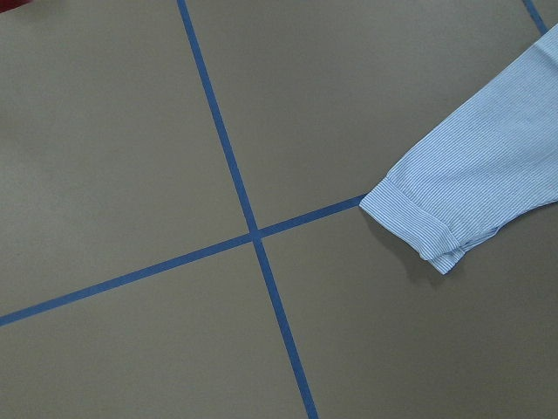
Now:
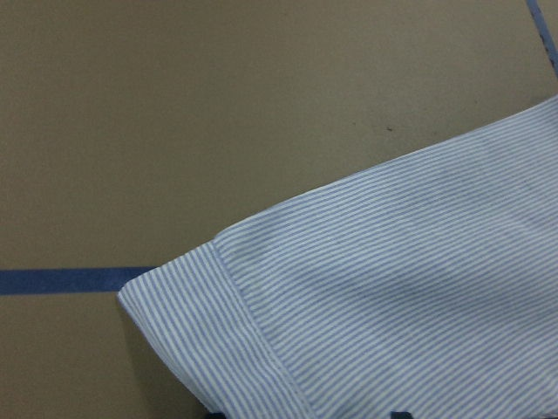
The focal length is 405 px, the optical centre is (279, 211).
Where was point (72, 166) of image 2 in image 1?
[324, 165]
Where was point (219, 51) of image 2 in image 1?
[356, 92]
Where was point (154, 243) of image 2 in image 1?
[364, 184]
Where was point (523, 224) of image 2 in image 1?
[523, 123]
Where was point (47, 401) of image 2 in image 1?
[353, 242]
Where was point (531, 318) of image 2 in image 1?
[531, 166]
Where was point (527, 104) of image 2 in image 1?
[519, 53]
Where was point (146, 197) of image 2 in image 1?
[354, 168]
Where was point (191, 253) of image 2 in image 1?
[380, 183]
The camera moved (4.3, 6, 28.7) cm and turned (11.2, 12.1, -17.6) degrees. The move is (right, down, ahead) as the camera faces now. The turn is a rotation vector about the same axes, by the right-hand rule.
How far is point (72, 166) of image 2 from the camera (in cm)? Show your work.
In image 1: (324, 165)
Lens distortion: small
Without the rotation = (324, 165) rotated by (-11.2, -12.1, 17.6) degrees = (239, 246)
Shift in x = 239 - 72 = 167 px
Pixels from centre = 239 - 279 = -40 px
Depth = (focal length × move right - pixels from centre × move ahead) / shift = (405 × 4.3 - (-40) × 28.7) / 167 = (1741.5 - (-1148)) / 167 = 2889.5 / 167 = 17.3 cm
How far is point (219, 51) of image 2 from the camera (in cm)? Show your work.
In image 1: (356, 92)
Lens distortion: small
Without the rotation = (356, 92) rotated by (-11.2, -12.1, 17.6) degrees = (288, 189)
Shift in y = 189 - 51 = 138 px
Pixels from centre = 189 - 211 = -22 px
Depth = (focal length × move down - pixels from centre × move ahead) / shift = (405 × 6 - (-22) × 28.7) / 138 = (2430 - (-631.4)) / 138 = 3061.4 / 138 = 22.2 cm
